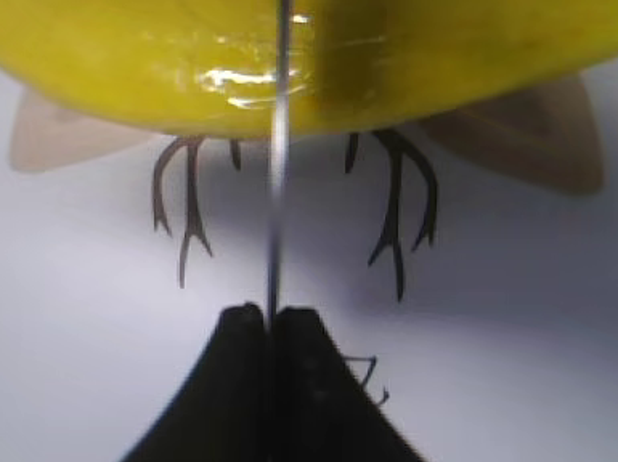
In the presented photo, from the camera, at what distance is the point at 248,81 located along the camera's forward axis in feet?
0.500

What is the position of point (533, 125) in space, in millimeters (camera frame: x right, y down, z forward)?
(52, -24, 185)

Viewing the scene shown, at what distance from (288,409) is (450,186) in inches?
4.16

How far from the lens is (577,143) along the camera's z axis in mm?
186

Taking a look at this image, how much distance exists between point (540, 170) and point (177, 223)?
0.288 ft

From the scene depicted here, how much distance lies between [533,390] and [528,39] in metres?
0.091

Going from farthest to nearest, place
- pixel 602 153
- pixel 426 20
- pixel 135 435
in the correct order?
pixel 135 435 → pixel 602 153 → pixel 426 20

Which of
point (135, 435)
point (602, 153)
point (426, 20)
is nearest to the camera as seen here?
point (426, 20)

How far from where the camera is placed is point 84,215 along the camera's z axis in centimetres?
19.6

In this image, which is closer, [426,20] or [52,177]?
[426,20]

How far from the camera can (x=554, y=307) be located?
0.195m

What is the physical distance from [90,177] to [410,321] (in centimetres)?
8.7

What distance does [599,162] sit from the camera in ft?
0.612

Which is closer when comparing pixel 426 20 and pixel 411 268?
pixel 426 20

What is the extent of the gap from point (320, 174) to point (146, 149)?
0.043 meters

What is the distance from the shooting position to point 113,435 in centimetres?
21.0

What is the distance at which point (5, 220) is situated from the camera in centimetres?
19.8

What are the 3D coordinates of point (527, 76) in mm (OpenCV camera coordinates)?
(42, -30, 155)

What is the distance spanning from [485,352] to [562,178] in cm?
4.6

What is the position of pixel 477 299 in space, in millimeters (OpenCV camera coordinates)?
(40, 16, 196)

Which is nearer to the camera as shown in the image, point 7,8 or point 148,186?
point 7,8

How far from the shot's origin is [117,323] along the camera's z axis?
7.98 inches

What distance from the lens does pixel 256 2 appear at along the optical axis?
0.150 metres
